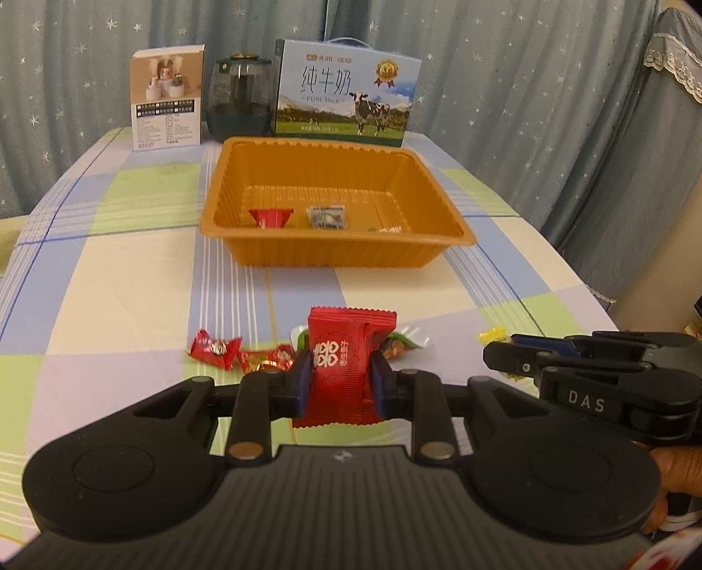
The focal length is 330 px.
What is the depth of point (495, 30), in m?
0.658
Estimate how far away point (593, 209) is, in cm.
108.4
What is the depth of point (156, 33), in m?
0.503
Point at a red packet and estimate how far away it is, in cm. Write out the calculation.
Pixel: (345, 337)
Edges: (337, 422), (354, 308)
Span in the image = √((354 − 337)² + (422 − 308)²) = 115 px
Actual span ≈ 5.6 cm
Distance from the camera = focal length × actual span ÷ span in the image = 330 × 5.6 ÷ 115 = 16.1 cm
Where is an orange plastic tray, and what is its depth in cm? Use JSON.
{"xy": [386, 189], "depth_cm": 47.6}
